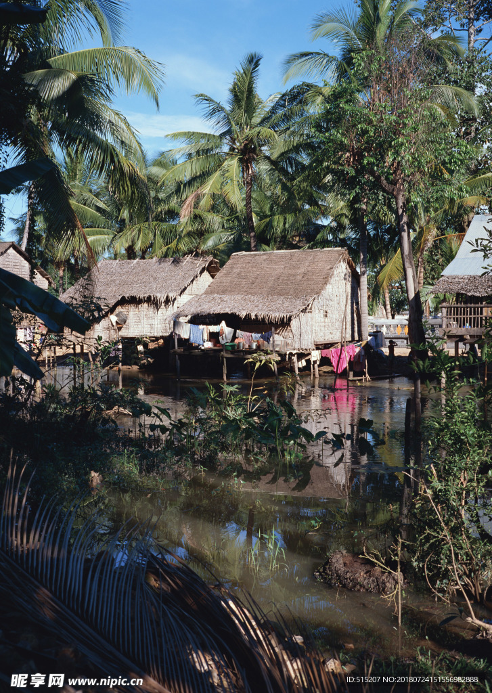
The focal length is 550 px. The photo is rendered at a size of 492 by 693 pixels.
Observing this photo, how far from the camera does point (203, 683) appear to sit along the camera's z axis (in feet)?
6.01

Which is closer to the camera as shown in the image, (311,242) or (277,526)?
(277,526)

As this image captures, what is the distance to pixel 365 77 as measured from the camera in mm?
18016

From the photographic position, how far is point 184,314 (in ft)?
71.2

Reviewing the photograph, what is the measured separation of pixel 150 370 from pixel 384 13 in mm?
15813

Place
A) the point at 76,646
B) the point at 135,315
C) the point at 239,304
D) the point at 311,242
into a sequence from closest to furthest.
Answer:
the point at 76,646 → the point at 239,304 → the point at 135,315 → the point at 311,242

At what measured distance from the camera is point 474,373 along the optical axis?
53.4 ft

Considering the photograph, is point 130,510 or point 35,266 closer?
point 130,510

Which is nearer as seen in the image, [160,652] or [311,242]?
[160,652]

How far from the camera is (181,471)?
713cm

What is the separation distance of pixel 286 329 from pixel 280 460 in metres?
13.1

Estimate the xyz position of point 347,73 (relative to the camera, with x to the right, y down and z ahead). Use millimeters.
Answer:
(3607, -9703, 19672)

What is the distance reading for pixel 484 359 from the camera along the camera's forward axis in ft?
13.1

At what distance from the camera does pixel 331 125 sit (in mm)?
18469

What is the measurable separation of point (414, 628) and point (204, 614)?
205 centimetres

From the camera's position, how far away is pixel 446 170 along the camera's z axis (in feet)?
58.5

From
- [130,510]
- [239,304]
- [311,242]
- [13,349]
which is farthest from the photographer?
[311,242]

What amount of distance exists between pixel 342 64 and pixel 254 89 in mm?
3699

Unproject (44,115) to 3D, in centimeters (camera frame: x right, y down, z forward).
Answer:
(-381, -437, 1047)

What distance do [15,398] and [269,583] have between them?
3753mm

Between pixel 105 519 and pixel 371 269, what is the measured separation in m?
33.4

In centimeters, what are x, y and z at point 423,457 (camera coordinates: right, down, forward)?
(249, 155, 775)

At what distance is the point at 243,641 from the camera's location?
77.5 inches
